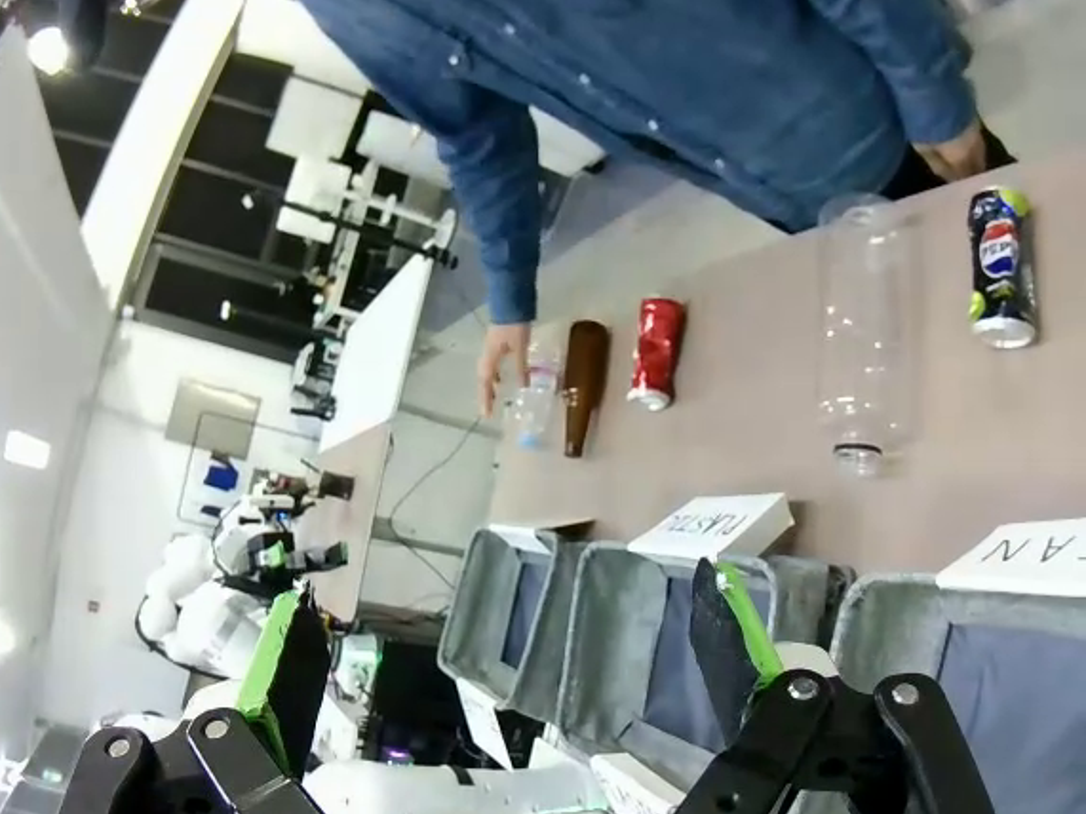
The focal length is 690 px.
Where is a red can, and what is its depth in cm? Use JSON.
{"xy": [655, 352], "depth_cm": 79.4}
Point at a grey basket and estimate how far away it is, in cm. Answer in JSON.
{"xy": [889, 620], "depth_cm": 41.1}
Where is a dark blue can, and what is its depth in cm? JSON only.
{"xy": [999, 267], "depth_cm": 38.3}
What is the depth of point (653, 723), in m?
0.67
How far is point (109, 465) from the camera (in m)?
4.97
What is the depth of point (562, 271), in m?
3.06
